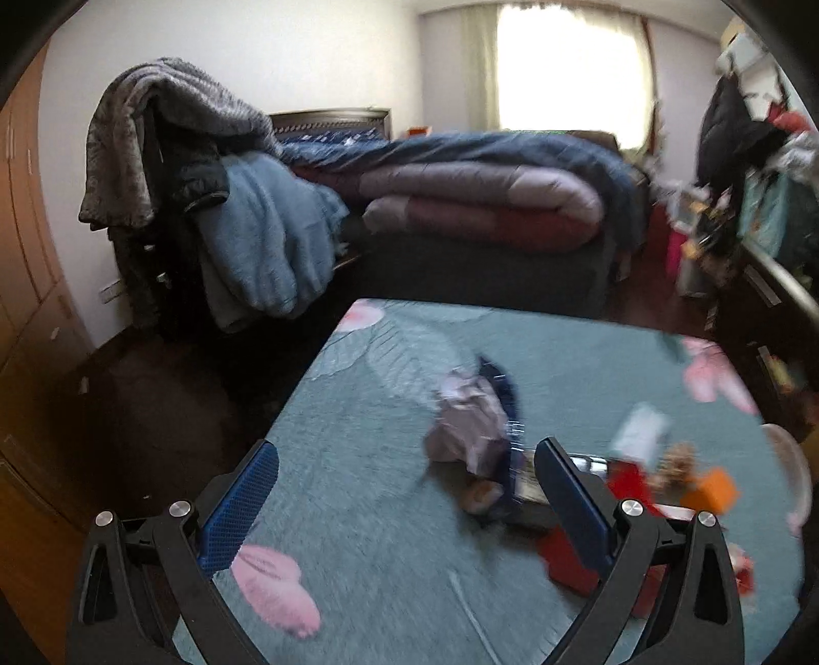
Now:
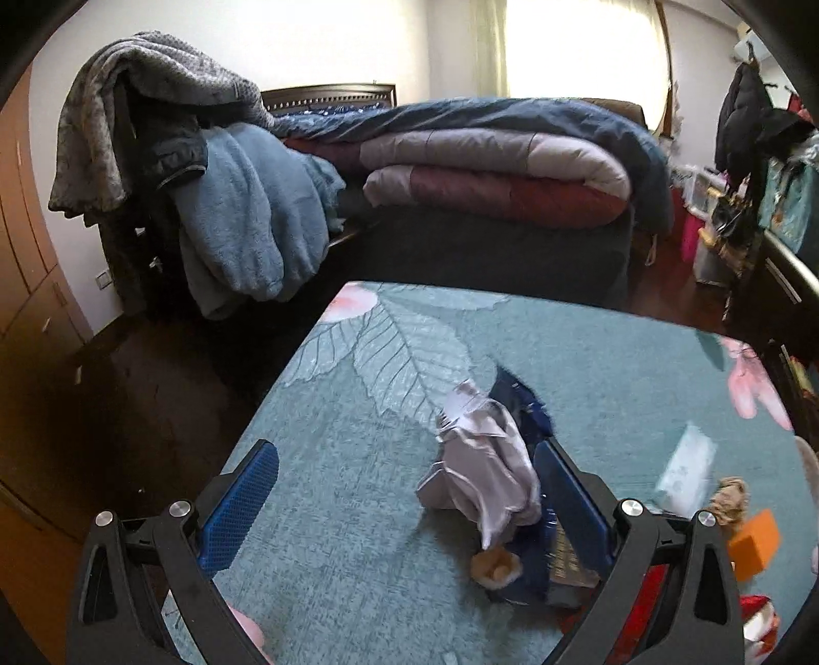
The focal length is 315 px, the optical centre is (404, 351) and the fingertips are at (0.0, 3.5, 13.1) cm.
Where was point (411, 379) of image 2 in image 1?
[413, 373]
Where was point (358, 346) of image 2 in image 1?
[370, 349]
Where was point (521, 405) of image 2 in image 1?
[496, 375]
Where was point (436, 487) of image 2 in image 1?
[434, 439]
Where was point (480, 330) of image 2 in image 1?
[468, 336]
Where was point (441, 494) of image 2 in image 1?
[439, 446]
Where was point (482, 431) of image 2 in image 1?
[467, 396]
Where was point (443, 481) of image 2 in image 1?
[439, 433]
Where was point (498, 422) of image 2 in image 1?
[478, 387]
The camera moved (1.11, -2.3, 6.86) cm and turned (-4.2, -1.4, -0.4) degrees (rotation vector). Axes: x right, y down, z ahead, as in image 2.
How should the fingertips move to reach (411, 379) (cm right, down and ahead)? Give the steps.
Same point in image 1: (413, 373)
Lens distortion: small
Without the rotation = (413, 373) rotated by (4.2, 1.4, 0.4) degrees = (421, 350)
Shift in y = 350 - 379 = -29 px
Pixels from centre = 350 - 351 = -1 px
Depth = (focal length × move down - pixels from centre × move ahead) / shift = (315 × (-2.3) - (-1) × 6.86) / (-29) = (-724.5 - (-6.86)) / (-29) = -717.64 / (-29) = 24.7 cm
Right of the camera = (x - centre x) × depth / focal length = (411 - 404) × 24.7 / 315 = 0.5 cm
Down from the camera = (y - centre y) × depth / focal length = (379 - 351) × 24.7 / 315 = 2.2 cm
Offset = (right, down, depth) - fingertips = (0.5, 2.2, 24.7) - (0.0, 3.5, 13.1) = (0.5, -1.3, 11.6) cm
If I closed now, would that point be between the fingertips? no
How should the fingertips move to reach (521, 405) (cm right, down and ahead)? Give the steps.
Same point in image 1: (496, 375)
Lens distortion: small
Without the rotation = (496, 375) rotated by (4.2, 1.4, 0.4) degrees = (504, 353)
Shift in y = 353 - 405 = -52 px
Pixels from centre = 353 - 351 = 2 px
Depth = (focal length × move down - pixels from centre × move ahead) / shift = (315 × (-2.3) - 2 × 6.86) / (-52) = (-724.5 - 13.72) / (-52) = -738.22 / (-52) = 14.2 cm
Right of the camera ≈ 5.6 cm
Down from the camera ≈ 2.6 cm
Offset = (right, down, depth) - fingertips = (5.6, 2.6, 14.2) - (0.0, 3.5, 13.1) = (5.6, -0.9, 1.1) cm
If I closed now, would that point be between the fingertips? no
